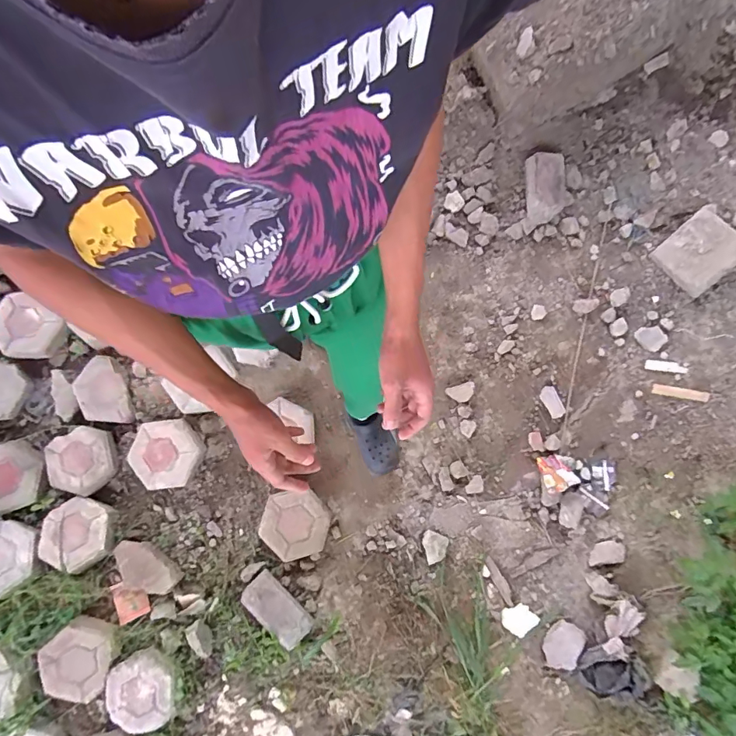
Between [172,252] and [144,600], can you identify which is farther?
[144,600]

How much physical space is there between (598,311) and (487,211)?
0.485m

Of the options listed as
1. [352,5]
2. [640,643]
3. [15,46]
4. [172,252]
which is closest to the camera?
[15,46]

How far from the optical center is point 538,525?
1.377 metres

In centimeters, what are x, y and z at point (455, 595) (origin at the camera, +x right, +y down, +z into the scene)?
(26.2, 68.6, 131.9)

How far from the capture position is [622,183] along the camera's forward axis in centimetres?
145.7

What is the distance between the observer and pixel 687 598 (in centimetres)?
115.6

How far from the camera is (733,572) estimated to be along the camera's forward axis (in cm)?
114.5

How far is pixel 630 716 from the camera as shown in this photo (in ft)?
3.919

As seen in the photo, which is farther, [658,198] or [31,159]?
[658,198]

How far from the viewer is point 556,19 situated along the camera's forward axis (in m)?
1.261

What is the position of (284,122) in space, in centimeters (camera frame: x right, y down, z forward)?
(-4.6, -13.5, 25.5)

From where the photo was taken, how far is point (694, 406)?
1.403m

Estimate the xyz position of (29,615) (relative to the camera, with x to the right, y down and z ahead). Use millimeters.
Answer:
(-940, 690, 1224)

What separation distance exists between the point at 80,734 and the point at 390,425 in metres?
1.387

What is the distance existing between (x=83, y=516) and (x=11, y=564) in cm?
20.8

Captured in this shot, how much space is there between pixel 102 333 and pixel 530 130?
1451mm

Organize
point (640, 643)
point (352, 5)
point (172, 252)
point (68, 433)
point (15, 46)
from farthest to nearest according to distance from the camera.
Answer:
point (68, 433), point (640, 643), point (172, 252), point (352, 5), point (15, 46)

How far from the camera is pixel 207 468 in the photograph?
137.5 centimetres

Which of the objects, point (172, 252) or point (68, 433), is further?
point (68, 433)

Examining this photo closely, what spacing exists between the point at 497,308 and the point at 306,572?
3.341 feet

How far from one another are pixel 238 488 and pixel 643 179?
1.595 m

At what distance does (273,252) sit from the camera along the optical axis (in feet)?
1.250
